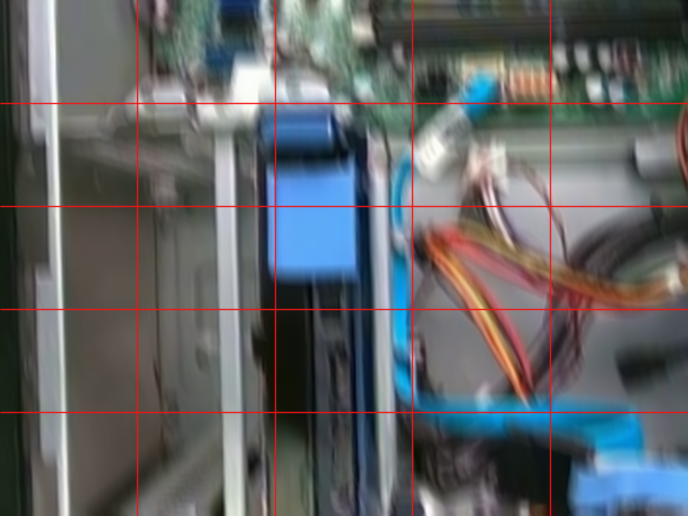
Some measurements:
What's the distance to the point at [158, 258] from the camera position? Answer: 349 millimetres
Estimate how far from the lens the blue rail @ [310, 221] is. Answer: 191 millimetres
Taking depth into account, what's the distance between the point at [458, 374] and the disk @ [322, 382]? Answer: 159 millimetres
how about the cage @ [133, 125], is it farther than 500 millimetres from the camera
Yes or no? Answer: No
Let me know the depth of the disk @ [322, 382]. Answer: 196 millimetres
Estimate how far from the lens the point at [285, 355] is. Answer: 196 millimetres
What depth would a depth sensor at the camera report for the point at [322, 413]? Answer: 196 millimetres
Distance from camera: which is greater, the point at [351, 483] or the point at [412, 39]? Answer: The point at [412, 39]
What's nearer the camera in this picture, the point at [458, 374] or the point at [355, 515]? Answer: The point at [355, 515]
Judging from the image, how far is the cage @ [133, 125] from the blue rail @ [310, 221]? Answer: 56 millimetres
